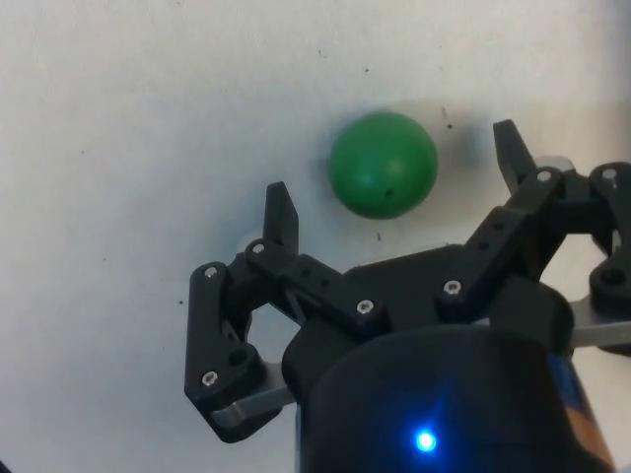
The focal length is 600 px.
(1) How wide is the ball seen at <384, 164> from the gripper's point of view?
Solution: It's about 4.3 cm across.
